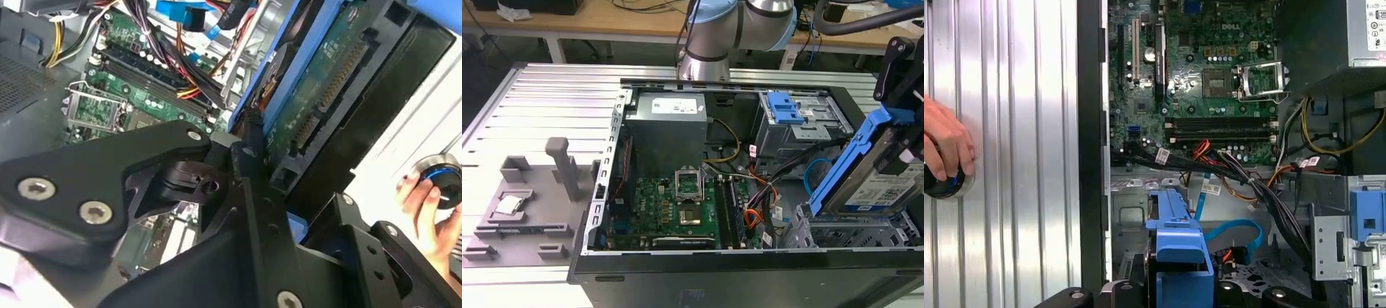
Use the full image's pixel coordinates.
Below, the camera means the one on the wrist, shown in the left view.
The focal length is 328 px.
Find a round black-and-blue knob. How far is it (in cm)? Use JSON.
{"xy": [441, 177], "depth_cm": 44.0}
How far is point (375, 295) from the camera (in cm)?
7.5
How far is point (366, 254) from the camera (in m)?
0.087
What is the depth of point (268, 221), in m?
0.082
